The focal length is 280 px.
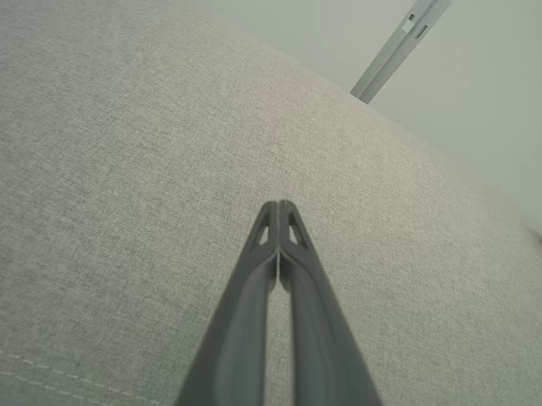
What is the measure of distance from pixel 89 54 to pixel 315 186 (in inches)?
8.38

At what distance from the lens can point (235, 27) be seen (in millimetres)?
389

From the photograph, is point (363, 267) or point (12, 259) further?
point (363, 267)

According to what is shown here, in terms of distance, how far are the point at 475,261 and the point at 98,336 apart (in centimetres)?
33.0

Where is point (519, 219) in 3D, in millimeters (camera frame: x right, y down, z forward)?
(411, 28, 442)

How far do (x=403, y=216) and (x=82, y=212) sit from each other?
0.862ft

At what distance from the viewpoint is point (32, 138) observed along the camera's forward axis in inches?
6.11

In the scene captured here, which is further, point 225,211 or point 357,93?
point 357,93

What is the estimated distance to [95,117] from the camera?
0.180 meters

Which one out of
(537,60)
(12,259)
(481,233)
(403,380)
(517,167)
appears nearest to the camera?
(12,259)

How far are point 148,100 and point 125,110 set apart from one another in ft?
0.075

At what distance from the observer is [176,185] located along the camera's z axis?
18.0 cm

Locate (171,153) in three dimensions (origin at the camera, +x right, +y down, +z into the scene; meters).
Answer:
(-0.069, -0.035, 0.192)

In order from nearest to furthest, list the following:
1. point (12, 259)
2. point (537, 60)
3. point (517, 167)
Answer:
1. point (12, 259)
2. point (537, 60)
3. point (517, 167)

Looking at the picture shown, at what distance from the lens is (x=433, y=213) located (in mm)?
300

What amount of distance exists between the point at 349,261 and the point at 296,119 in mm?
157

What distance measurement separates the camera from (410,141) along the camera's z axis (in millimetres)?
418

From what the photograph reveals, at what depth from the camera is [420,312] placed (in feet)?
0.698

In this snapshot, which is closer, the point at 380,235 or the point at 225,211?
the point at 225,211

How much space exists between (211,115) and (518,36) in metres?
0.803

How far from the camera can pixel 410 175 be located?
0.328 m

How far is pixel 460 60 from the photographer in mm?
665

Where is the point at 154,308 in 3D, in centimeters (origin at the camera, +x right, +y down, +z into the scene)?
(-6.0, 5.5, 14.4)
